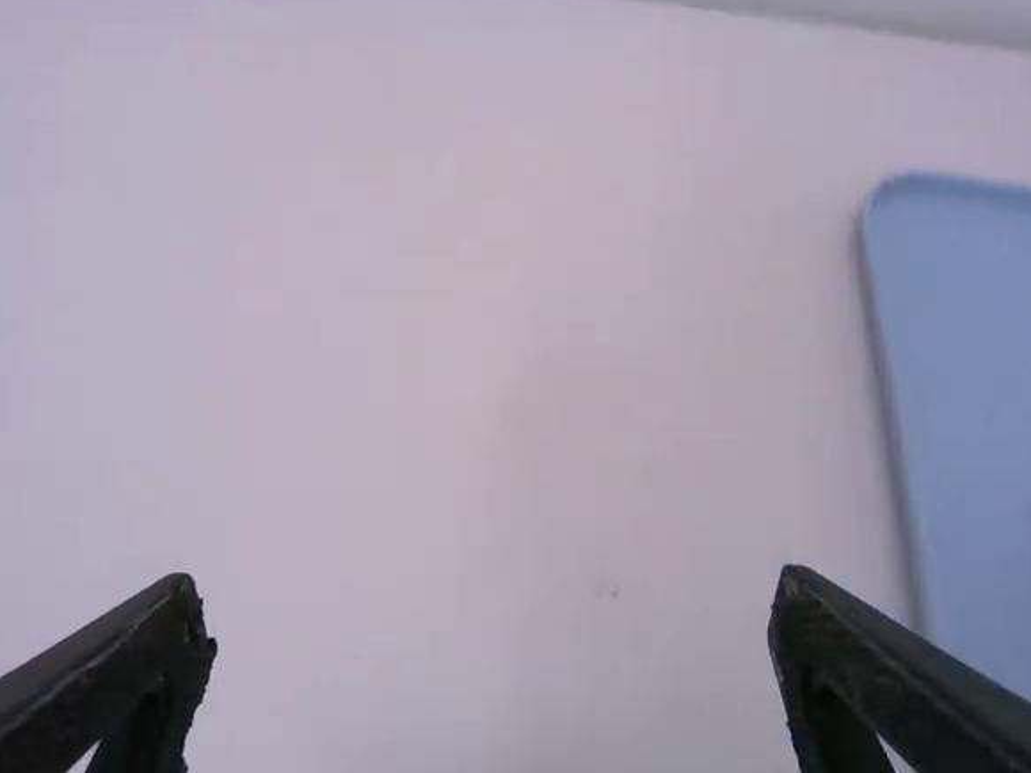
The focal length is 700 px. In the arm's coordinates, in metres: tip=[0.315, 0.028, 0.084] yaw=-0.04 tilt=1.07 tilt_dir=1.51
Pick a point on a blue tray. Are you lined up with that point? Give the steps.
Blue tray: at (957, 249)
Where the gripper would land, going straight down: (473, 729)
Gap right in the image ≈ 0.209 m
Gap up in the image ≈ 0.184 m
Image right, in the arm's axes = (cos(yaw), sin(yaw)) = (cos(-0.04), sin(-0.04)) = (0.999, -0.040)
Image up, in the arm's axes = (-sin(yaw), cos(yaw)) = (0.040, 0.999)
Move = gap right × image right + gap up × image up = 0.209 × (0.999, -0.040) + 0.184 × (0.040, 0.999) = (0.216, 0.175) m
New position = tip + move = (0.315, 0.028) + (0.216, 0.175) = (0.531, 0.203) m
Length of the move = √(0.216² + 0.175²) = 0.278 m
Lined up (within 0.02 m)? 0.278 ≥ 0.02, so no
